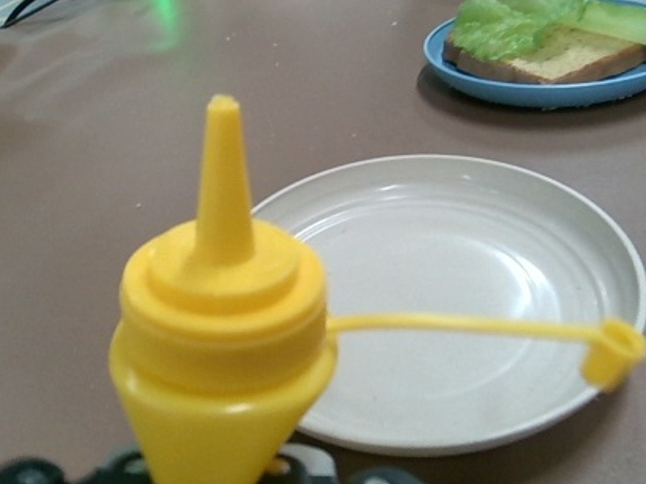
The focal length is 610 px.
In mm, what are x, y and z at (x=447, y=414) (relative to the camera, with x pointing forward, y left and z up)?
(242, -47, -66)

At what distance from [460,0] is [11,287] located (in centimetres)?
55.3

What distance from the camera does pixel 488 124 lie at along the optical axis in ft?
1.45

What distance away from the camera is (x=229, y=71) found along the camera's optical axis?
1.978ft

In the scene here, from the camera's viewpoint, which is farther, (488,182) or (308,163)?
(308,163)

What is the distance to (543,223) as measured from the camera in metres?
0.32

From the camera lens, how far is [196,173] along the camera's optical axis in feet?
1.45

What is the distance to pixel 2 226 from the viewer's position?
421 millimetres

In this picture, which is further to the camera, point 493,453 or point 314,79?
point 314,79

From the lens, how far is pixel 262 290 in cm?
10.2

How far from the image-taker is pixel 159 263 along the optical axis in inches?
4.16

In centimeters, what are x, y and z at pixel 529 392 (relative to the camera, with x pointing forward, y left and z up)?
(24.5, -7.9, -5.8)

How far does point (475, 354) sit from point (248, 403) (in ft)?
0.60

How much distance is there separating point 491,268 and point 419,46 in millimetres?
340

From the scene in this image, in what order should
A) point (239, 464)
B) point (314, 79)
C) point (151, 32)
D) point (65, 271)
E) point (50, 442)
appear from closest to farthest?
point (239, 464)
point (50, 442)
point (65, 271)
point (314, 79)
point (151, 32)

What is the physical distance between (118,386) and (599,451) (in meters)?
0.19

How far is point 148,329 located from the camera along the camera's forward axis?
100 millimetres
